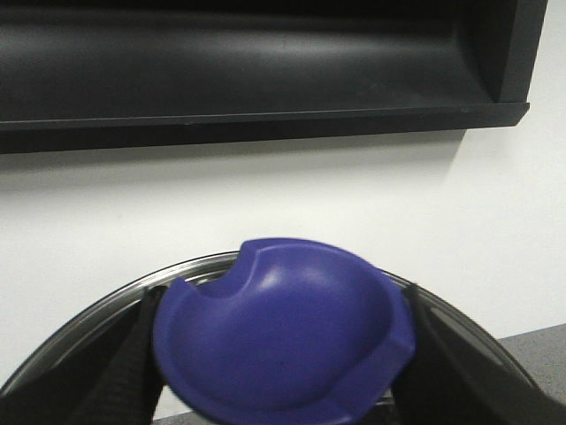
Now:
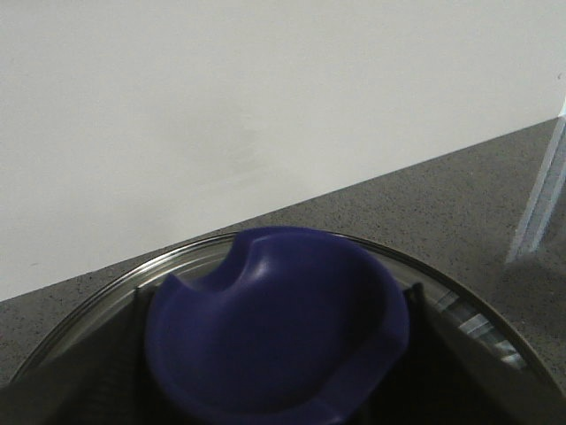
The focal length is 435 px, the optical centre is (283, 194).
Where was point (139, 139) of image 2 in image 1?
hidden
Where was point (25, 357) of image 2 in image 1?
out of view
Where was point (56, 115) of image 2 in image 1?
hidden
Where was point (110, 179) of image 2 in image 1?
hidden
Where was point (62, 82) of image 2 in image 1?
hidden
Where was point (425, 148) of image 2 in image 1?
[520, 325]
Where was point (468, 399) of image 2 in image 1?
on the gripper
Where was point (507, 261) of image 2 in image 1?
out of view
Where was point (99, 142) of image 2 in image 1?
hidden
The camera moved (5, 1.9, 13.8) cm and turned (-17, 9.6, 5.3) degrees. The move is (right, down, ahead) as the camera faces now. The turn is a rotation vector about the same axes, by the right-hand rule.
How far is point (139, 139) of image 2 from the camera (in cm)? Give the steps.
Same point in image 1: hidden, so can't triangulate
Depth ≈ 34.6 cm
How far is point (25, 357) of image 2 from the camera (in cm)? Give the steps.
Same point in image 1: out of view, so can't triangulate
Depth ≈ 31.6 cm
